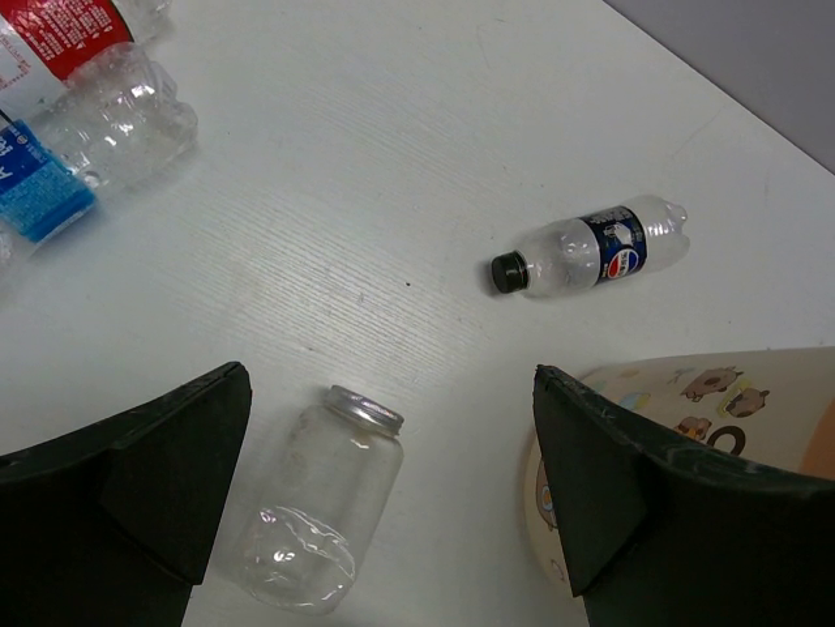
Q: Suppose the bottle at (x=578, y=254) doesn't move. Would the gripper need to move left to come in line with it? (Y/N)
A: N
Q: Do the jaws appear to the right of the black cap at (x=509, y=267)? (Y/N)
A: N
